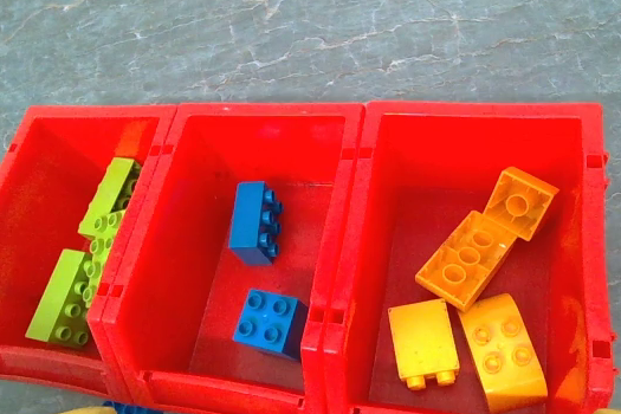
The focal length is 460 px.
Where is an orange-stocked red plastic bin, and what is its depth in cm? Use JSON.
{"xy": [433, 160], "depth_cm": 27.4}
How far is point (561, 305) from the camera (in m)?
0.239
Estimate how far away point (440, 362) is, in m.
0.243
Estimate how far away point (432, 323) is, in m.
0.251
